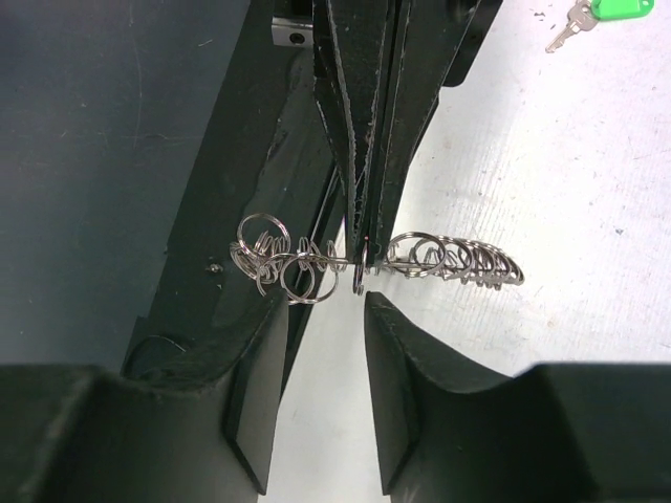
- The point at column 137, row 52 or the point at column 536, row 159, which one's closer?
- the point at column 536, row 159
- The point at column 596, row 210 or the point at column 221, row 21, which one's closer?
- the point at column 596, row 210
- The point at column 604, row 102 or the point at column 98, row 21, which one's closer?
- the point at column 604, row 102
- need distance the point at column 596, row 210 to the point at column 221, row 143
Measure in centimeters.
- approx. 33.9 centimeters
